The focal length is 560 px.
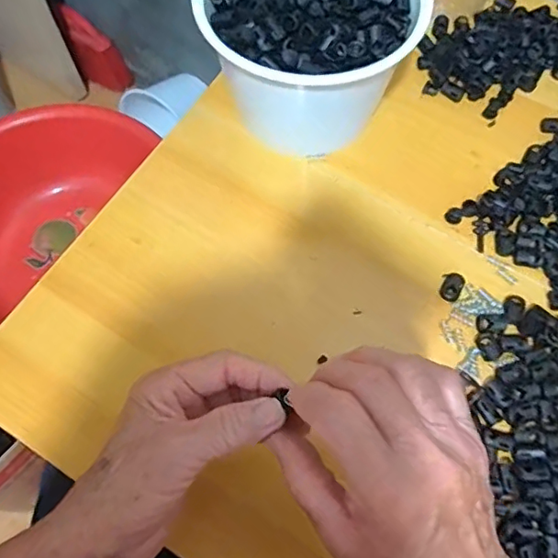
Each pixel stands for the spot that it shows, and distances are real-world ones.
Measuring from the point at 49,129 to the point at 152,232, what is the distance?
43.0 centimetres

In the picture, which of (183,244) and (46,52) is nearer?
(183,244)

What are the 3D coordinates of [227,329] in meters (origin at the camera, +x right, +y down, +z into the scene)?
(-0.039, 0.038, 0.418)

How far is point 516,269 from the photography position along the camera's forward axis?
435 mm

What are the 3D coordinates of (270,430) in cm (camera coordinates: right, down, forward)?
(-0.5, 7.8, 28.9)

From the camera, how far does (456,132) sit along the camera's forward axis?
1.612 feet

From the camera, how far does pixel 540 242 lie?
438mm

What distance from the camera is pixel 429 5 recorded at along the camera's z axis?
0.386 meters

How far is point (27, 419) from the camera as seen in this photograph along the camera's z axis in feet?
1.255

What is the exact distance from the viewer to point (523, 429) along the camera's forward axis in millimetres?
380

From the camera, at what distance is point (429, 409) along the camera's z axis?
0.256m

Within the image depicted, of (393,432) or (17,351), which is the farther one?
(17,351)

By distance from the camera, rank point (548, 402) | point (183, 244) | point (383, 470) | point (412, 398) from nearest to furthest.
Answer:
point (383, 470)
point (412, 398)
point (548, 402)
point (183, 244)

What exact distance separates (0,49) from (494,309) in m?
1.094

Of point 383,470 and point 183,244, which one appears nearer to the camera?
point 383,470

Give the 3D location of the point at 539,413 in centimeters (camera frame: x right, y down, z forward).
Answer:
(17.7, 9.1, 38.4)

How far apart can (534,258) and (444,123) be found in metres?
0.145

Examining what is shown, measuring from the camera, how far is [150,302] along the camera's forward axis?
16.35 inches

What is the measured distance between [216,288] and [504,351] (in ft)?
0.704

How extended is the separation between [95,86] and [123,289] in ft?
2.788

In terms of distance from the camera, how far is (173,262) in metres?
0.428

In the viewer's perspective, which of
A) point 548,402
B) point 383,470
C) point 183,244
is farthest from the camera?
point 183,244
